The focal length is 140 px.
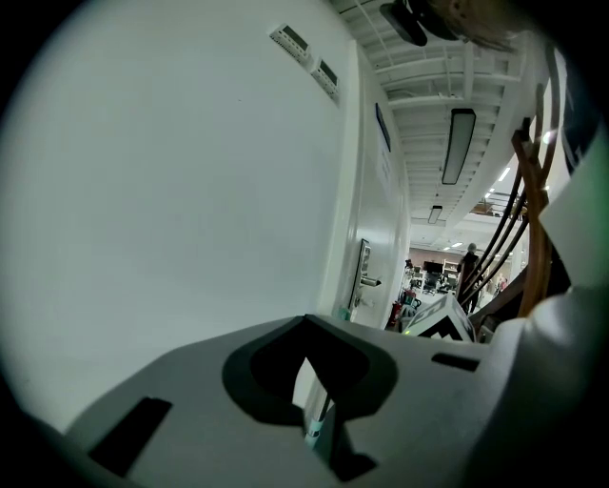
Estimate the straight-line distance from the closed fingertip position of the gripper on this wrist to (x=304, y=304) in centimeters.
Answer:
16.1

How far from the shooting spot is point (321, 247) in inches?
10.82

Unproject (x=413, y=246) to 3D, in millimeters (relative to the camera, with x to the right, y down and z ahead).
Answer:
(4718, 121, 5361)

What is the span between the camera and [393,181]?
2.650ft

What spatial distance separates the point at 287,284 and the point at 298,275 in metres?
0.025

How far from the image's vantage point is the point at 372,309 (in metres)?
0.724

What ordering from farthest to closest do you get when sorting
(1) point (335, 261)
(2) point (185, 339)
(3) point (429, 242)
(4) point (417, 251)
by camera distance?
(4) point (417, 251) > (3) point (429, 242) > (1) point (335, 261) > (2) point (185, 339)

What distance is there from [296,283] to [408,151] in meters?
2.388

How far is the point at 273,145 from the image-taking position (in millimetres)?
164

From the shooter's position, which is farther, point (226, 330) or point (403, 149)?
point (403, 149)

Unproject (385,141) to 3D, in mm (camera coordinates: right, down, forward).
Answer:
(444, -558, 627)

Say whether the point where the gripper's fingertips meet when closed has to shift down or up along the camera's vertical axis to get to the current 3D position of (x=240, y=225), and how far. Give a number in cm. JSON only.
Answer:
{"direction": "up", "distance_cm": 7.3}

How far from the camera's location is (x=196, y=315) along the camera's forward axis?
0.120 meters

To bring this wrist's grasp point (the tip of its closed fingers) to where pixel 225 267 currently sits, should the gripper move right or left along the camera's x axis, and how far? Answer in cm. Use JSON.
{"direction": "left", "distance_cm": 9.3}

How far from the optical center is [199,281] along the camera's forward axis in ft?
0.400

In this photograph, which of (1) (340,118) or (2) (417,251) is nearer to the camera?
(1) (340,118)

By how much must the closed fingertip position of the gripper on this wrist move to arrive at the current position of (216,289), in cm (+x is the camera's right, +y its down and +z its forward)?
(-10.2, -0.4, 2.6)

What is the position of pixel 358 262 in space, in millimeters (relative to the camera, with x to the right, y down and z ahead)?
(169, 60, 434)

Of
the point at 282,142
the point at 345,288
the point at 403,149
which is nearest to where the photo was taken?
the point at 282,142

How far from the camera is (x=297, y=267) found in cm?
23.1

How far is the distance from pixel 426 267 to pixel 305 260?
285.53 inches

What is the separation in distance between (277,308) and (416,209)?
452.4 centimetres

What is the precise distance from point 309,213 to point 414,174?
2.864 meters

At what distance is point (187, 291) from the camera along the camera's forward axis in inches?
4.47

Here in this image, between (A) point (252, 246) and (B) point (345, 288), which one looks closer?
(A) point (252, 246)

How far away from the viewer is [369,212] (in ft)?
1.519

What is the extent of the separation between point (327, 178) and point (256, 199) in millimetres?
164
